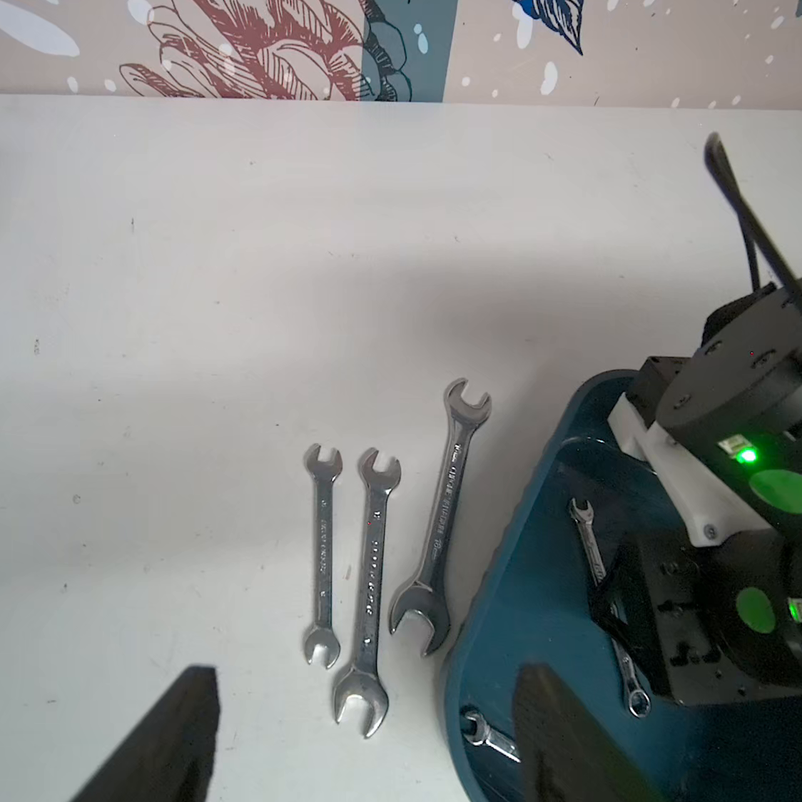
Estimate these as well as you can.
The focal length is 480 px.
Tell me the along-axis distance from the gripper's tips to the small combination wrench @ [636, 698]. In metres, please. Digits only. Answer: 0.116
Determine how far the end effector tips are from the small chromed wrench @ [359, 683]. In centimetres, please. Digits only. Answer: 19.4
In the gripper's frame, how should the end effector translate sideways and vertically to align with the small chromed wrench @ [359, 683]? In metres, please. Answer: left by 0.006, down by 0.158
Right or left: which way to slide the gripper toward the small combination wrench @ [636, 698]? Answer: right
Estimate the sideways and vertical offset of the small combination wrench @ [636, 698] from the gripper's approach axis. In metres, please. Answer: right by 0.154, down by 0.176
